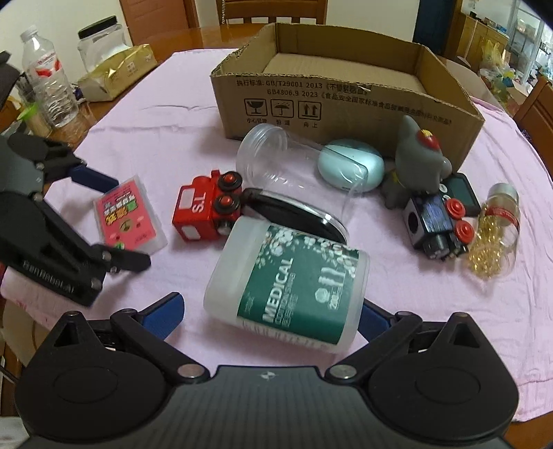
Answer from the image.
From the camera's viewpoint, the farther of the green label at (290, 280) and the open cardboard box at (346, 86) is the open cardboard box.
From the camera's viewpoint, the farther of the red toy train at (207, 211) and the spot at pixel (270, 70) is the spot at pixel (270, 70).
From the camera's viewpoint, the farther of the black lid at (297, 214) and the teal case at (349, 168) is the teal case.
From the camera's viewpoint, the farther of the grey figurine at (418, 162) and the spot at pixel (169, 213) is the spot at pixel (169, 213).
